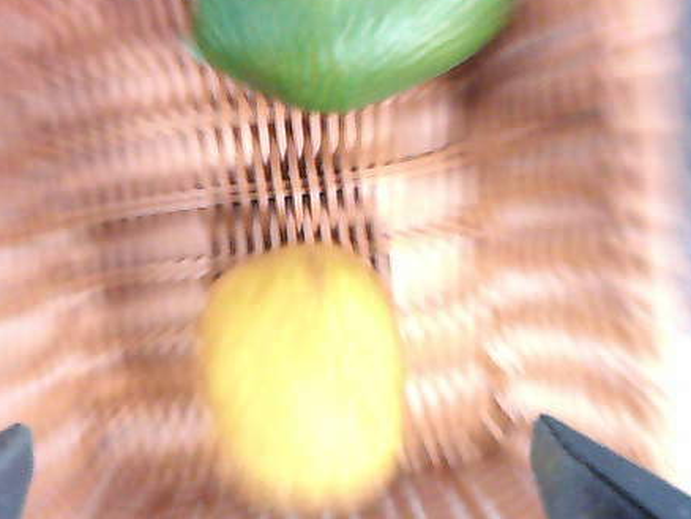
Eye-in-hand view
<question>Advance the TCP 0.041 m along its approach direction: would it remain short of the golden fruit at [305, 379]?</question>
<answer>Yes.</answer>
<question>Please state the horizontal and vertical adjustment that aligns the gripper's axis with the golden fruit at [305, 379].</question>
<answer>Right by 0.004 m / down by 0.022 m.</answer>
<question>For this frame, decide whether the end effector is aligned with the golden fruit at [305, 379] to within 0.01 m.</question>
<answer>No.</answer>
